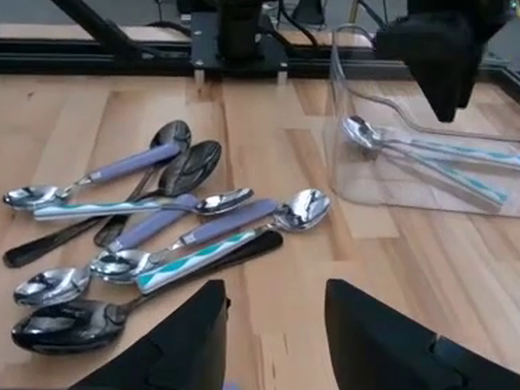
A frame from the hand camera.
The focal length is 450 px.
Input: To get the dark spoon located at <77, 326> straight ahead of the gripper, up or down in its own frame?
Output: down
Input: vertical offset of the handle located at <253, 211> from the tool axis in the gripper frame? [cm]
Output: down 7.5
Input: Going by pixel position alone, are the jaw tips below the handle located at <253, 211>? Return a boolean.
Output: True
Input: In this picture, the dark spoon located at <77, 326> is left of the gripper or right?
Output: left
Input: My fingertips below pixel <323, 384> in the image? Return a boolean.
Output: False
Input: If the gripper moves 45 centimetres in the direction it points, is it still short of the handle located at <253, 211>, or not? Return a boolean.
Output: False
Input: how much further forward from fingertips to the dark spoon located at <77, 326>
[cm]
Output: 13.9
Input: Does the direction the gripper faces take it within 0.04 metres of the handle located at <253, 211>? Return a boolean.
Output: False
